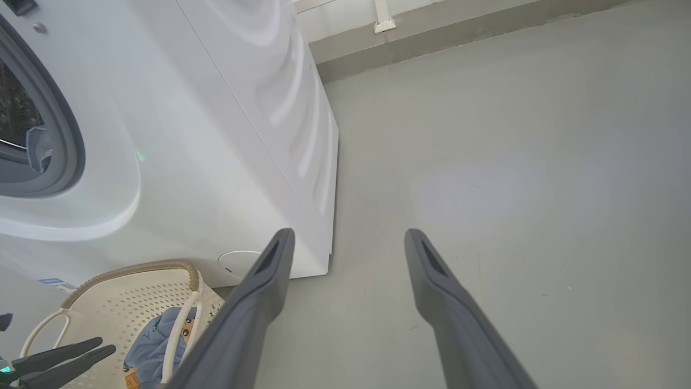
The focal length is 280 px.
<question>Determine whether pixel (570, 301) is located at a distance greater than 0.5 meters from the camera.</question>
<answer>No.</answer>
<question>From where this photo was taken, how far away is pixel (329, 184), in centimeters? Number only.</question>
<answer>54.0</answer>
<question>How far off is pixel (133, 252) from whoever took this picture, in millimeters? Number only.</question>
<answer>403</answer>
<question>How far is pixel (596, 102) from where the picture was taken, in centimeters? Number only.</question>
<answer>53.1</answer>
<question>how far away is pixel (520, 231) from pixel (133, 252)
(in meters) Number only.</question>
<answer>0.568</answer>
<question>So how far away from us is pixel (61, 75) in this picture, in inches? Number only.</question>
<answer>8.7</answer>
